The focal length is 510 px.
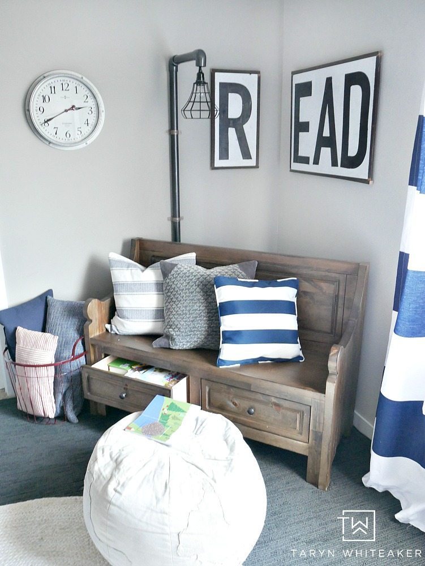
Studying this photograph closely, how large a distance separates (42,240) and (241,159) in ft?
3.97

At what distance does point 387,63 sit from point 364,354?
1319 millimetres

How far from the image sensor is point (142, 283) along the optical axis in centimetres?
258

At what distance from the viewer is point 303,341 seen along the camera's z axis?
8.06 ft

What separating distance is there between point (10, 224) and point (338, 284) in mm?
1685

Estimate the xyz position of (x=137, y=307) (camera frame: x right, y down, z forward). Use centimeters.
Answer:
(-38, 12, 255)

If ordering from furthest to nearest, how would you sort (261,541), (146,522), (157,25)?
(157,25) > (261,541) > (146,522)

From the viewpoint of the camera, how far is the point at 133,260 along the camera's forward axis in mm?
2838

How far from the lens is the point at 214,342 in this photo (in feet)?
7.78

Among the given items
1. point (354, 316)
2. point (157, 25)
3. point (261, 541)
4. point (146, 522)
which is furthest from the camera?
point (157, 25)

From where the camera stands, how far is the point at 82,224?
2.77m

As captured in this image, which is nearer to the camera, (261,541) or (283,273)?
(261,541)

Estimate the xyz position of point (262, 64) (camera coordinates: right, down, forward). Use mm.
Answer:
(281, -1233, 2852)

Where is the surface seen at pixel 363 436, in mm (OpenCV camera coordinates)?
(742, 754, 2482)

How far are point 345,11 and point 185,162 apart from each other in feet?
3.61

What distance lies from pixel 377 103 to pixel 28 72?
166 cm

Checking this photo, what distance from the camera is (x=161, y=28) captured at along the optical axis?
8.79ft

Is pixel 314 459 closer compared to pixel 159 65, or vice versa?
pixel 314 459

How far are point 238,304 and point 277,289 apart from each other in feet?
0.65

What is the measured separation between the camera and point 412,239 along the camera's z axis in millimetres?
1798

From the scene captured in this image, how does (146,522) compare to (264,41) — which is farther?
(264,41)

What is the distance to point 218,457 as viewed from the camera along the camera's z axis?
1706mm

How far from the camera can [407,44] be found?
2021mm
